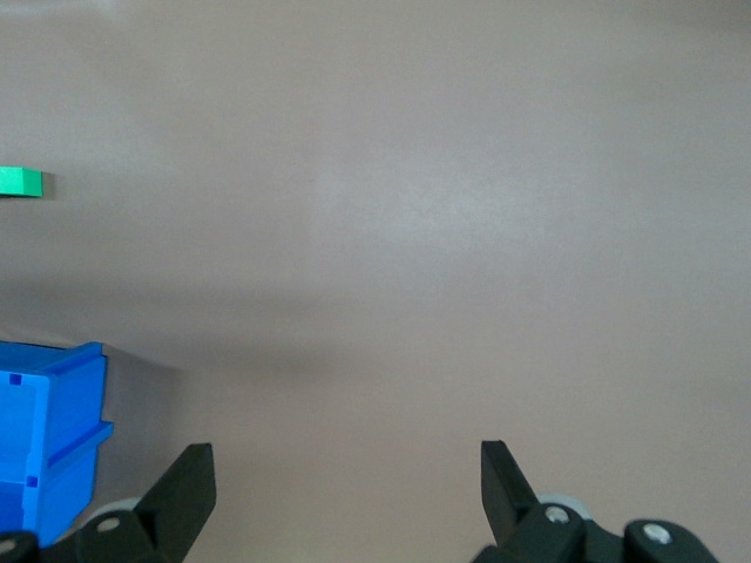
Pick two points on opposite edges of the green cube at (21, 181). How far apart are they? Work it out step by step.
Real size ≈ 4.0 cm
Endpoints: (21, 167), (21, 197)
Apparent size = 197 - 167 = 30 px
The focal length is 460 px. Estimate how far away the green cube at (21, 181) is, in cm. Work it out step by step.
Distance from the camera = focal length × real size / apparent size = 460 × 4.0 / 30 = 61.3 cm
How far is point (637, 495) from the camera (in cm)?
68.1
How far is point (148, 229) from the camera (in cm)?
63.8
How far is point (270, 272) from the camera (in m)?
0.645
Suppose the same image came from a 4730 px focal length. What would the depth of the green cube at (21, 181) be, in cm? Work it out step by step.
Distance from the camera = focal length × real size / apparent size = 4730 × 4.0 / 30 = 630.7 cm
